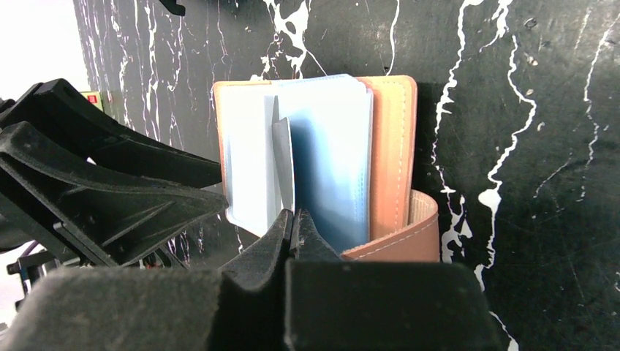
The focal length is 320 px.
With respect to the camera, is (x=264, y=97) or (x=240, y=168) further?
(x=240, y=168)

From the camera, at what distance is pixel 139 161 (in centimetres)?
22.2

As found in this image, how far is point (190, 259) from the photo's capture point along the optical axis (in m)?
0.35

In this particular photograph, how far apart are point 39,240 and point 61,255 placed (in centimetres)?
1.6

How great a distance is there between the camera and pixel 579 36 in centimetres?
8.5

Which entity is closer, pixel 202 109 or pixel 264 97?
pixel 264 97

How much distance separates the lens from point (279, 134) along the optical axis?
0.576 ft

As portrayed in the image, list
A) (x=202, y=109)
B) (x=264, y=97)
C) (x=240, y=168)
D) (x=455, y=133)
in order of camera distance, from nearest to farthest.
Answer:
(x=455, y=133)
(x=264, y=97)
(x=240, y=168)
(x=202, y=109)

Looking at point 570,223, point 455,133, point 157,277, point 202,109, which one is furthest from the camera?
point 202,109

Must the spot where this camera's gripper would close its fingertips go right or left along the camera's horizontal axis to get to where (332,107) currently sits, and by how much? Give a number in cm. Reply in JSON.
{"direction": "right", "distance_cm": 1.8}

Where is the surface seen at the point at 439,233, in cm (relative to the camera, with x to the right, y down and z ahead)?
(5.1, 2.2, 12.6)

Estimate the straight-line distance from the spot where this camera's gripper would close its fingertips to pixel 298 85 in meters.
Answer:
0.07

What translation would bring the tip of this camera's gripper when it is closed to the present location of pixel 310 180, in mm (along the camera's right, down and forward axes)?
(8, -16, 20)

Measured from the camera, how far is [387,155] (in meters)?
0.13

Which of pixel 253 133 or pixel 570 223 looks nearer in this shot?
pixel 570 223

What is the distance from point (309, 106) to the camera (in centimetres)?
16.3

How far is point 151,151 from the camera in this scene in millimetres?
220

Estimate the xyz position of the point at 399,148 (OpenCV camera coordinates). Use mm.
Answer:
(35, -12, 125)

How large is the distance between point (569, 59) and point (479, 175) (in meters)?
0.04

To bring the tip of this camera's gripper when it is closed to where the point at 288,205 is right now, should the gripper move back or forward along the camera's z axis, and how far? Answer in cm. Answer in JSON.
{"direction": "forward", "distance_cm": 2.9}

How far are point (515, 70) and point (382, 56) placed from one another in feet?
0.17

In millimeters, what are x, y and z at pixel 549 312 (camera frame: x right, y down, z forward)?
(78, 44, 103)

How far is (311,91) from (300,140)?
0.03 m

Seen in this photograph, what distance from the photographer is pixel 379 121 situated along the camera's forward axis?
13.3cm

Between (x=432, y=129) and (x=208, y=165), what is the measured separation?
0.17 metres

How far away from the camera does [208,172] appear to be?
0.24 meters
